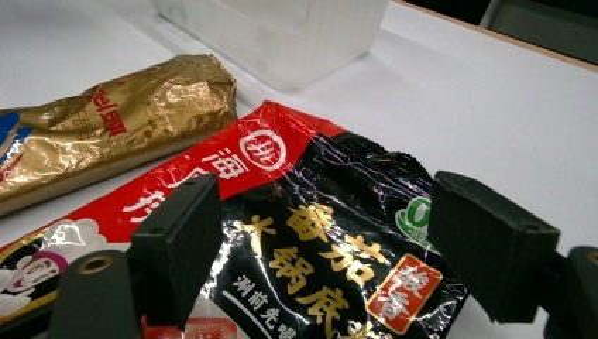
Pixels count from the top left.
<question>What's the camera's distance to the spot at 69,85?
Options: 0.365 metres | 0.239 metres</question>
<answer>0.239 metres</answer>
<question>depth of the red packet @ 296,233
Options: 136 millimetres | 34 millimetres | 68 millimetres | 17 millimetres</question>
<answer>136 millimetres</answer>
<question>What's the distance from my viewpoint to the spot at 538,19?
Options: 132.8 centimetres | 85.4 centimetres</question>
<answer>132.8 centimetres</answer>
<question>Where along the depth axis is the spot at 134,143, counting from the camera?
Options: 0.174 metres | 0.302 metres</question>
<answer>0.174 metres</answer>
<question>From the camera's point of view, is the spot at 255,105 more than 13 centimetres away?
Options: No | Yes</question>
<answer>Yes</answer>
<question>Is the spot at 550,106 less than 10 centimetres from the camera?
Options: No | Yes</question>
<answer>No</answer>
